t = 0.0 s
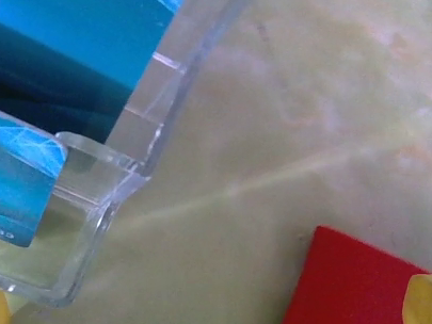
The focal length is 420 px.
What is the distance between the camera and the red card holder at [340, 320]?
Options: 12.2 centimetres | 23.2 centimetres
12.2 centimetres
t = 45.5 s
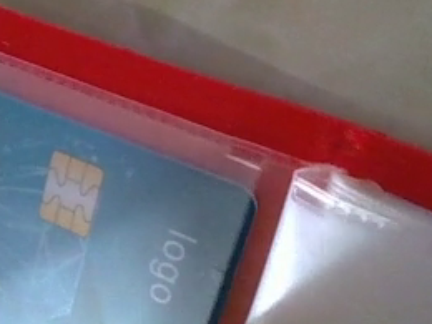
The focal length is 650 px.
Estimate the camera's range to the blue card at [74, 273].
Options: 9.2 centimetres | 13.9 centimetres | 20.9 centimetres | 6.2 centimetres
9.2 centimetres
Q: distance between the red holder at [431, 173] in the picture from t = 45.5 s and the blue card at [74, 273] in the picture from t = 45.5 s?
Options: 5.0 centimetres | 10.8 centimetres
5.0 centimetres
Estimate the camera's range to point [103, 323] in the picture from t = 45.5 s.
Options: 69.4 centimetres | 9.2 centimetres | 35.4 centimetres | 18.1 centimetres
9.2 centimetres
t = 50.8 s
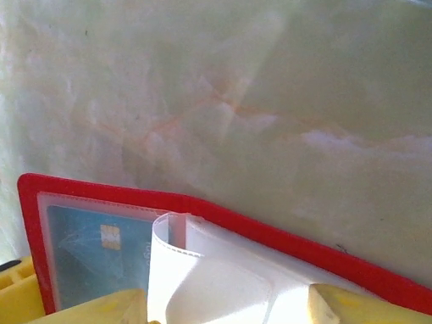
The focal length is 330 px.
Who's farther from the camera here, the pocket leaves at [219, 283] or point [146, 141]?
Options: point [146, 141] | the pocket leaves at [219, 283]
point [146, 141]
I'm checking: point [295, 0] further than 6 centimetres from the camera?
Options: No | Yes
Yes
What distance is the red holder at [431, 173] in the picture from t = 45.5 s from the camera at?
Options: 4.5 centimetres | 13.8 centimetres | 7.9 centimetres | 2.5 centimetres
7.9 centimetres
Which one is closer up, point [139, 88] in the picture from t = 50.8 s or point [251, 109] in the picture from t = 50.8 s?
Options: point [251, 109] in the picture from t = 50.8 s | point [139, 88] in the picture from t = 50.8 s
point [251, 109] in the picture from t = 50.8 s
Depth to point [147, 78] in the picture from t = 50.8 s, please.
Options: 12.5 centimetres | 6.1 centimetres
12.5 centimetres
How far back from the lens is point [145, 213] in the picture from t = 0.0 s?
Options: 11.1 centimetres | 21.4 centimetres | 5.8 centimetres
11.1 centimetres
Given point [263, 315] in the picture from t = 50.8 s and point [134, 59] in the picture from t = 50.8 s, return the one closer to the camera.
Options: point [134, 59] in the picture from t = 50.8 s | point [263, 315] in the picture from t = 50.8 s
point [263, 315] in the picture from t = 50.8 s
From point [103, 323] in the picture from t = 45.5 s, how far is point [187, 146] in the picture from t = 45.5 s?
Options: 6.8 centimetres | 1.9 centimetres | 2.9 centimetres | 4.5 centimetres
2.9 centimetres
